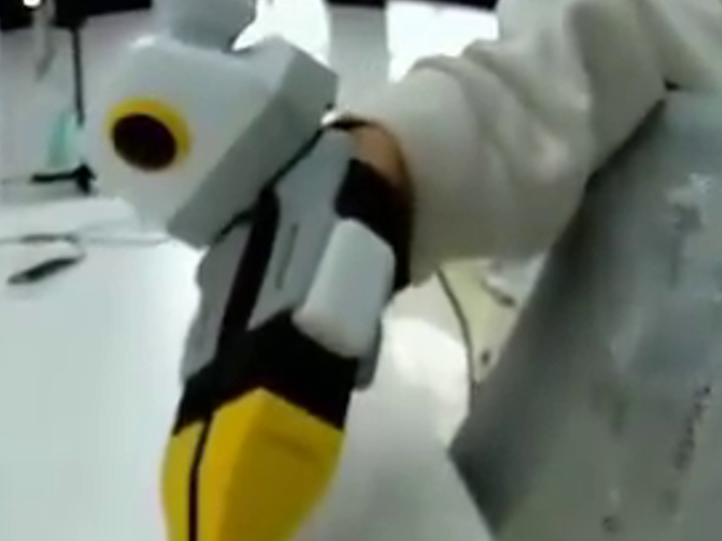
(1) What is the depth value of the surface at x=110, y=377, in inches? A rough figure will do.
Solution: Roughly 12 in.
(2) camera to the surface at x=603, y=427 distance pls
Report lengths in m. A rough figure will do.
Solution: Roughly 0.22 m.
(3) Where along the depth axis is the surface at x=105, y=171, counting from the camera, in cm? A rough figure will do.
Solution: Roughly 17 cm.
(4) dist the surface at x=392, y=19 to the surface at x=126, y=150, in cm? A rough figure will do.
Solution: Roughly 559 cm.
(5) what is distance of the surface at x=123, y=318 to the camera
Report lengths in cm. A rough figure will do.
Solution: Roughly 42 cm.
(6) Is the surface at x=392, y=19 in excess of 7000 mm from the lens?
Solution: No.
